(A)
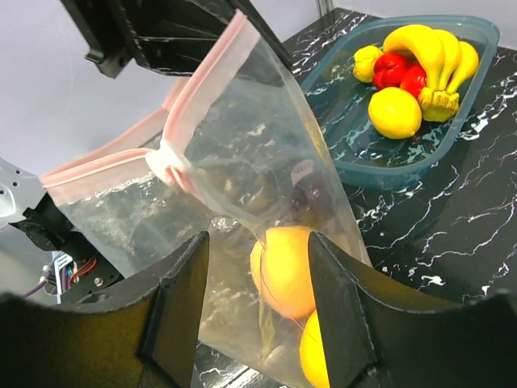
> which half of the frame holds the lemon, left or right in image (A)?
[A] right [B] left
A
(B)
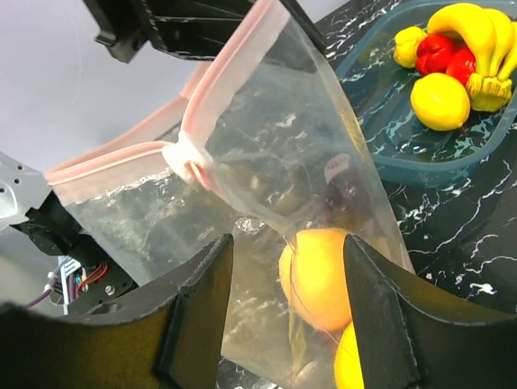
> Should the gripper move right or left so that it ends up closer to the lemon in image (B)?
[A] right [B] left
A
